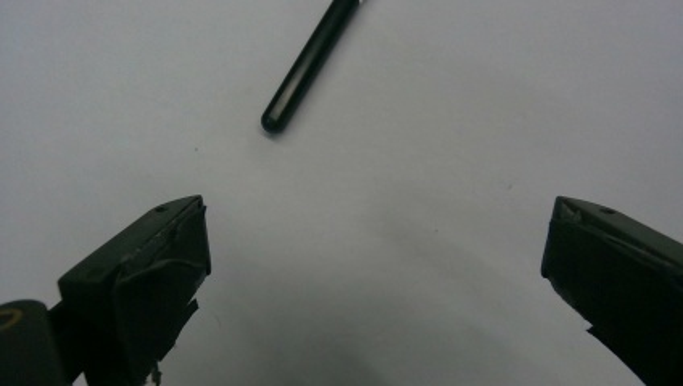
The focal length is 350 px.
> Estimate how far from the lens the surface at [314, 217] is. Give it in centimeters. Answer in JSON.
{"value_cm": 15.8}
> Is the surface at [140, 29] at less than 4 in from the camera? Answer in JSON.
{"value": false}
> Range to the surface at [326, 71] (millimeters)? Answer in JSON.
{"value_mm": 167}
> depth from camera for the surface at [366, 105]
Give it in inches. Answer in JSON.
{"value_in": 6.4}
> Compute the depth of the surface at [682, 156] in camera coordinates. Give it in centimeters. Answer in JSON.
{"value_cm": 14.8}
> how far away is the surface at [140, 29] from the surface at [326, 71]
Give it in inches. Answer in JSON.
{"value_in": 3.9}
